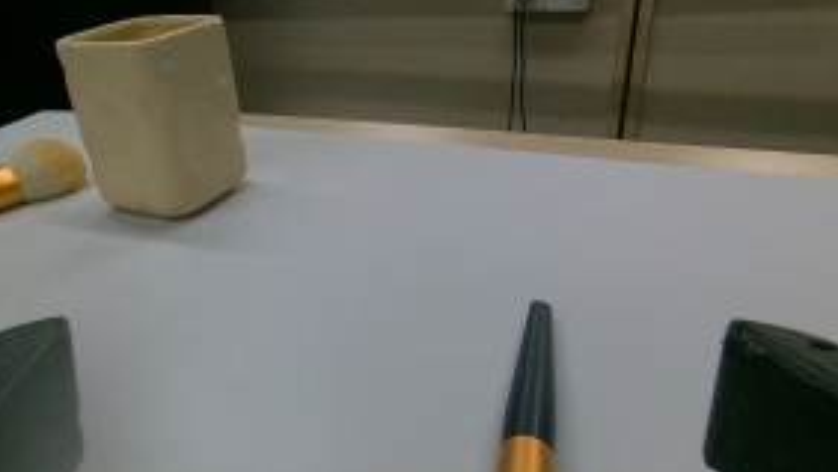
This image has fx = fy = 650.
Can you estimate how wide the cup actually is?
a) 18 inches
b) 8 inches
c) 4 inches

c)

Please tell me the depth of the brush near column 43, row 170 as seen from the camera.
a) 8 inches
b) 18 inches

b)

